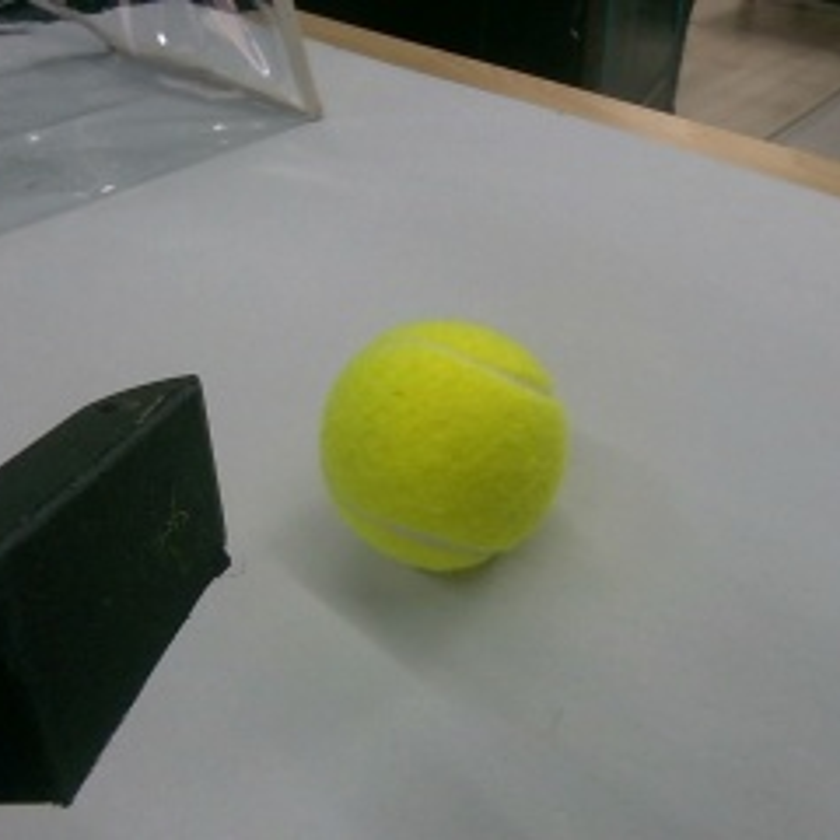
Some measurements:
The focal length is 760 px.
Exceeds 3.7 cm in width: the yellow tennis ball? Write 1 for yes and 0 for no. 1
